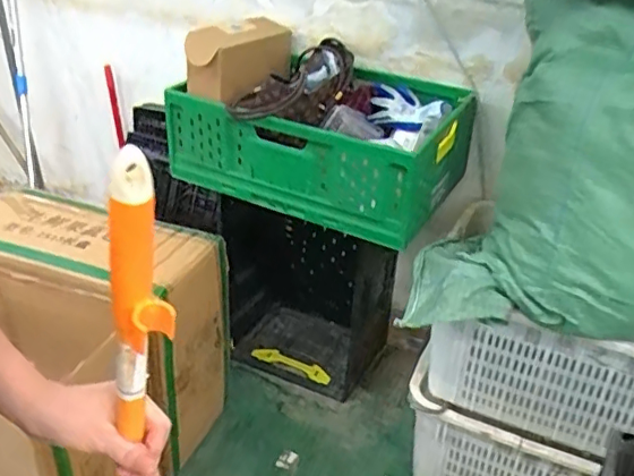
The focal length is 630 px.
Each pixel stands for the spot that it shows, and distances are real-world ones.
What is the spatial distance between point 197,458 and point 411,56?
1.17 meters

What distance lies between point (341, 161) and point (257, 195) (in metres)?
0.26

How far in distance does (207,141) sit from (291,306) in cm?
73.9

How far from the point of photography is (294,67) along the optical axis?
173.3cm

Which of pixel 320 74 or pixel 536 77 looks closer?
pixel 536 77

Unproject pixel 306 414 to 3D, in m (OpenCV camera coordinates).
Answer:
(-0.029, 0.479, 1.721)

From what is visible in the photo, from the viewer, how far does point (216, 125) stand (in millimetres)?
1463

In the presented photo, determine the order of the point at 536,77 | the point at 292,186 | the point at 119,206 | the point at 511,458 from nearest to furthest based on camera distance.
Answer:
the point at 119,206 → the point at 536,77 → the point at 511,458 → the point at 292,186

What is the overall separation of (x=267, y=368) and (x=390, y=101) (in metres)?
0.85

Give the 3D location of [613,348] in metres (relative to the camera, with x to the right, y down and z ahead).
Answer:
(0.489, 0.182, 1.043)

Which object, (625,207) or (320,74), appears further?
(320,74)

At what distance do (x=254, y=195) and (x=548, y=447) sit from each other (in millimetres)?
817

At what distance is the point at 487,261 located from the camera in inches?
42.71

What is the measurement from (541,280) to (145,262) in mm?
821

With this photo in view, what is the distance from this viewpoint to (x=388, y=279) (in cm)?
181.4

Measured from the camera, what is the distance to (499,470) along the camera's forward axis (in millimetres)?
1299

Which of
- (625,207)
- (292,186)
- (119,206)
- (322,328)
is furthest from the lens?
(322,328)

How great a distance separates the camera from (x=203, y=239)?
1481mm

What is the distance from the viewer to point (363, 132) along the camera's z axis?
1.46 meters

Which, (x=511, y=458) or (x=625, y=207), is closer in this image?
(x=625, y=207)

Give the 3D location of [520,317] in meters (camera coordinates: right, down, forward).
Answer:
(0.352, 0.138, 1.094)

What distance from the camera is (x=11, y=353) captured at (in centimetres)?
51.8

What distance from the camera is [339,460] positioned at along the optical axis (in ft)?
5.16
